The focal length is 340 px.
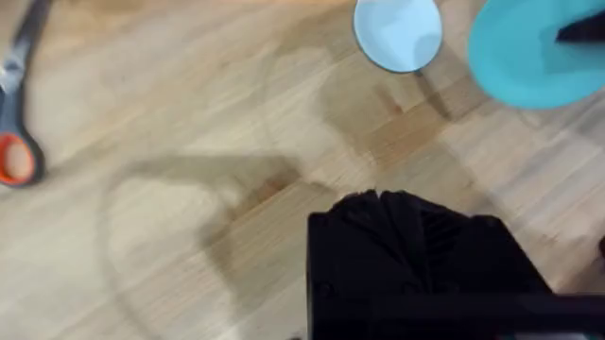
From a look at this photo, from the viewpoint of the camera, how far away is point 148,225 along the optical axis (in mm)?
346

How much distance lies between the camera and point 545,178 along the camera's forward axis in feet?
1.485

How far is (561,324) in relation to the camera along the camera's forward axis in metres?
0.096

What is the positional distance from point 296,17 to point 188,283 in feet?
1.026

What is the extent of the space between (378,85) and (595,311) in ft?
1.127

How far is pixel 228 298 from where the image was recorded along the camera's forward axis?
1.176 ft

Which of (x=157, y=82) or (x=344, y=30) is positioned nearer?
(x=157, y=82)

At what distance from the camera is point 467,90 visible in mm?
436

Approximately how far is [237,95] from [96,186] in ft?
0.548

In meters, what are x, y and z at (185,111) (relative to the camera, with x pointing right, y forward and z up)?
(-0.119, 0.359, 0.064)

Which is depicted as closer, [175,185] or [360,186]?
[175,185]

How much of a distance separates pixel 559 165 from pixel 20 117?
0.624 meters

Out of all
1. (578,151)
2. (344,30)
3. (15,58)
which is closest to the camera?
(15,58)

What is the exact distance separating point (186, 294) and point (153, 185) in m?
0.115

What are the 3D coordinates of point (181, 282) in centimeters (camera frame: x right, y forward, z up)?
(-12.0, 35.0, -11.1)

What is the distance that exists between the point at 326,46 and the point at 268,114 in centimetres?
10.6

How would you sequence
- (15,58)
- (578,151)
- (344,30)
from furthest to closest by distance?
(578,151) → (344,30) → (15,58)

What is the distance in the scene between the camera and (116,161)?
1.123 ft

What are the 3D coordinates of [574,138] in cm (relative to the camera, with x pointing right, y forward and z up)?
(37.4, 46.8, 4.8)

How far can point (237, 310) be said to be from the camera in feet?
1.180

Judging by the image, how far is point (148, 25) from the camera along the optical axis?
0.355 metres

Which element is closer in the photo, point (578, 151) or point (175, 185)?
point (175, 185)

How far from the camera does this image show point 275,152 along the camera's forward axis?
14.86 inches
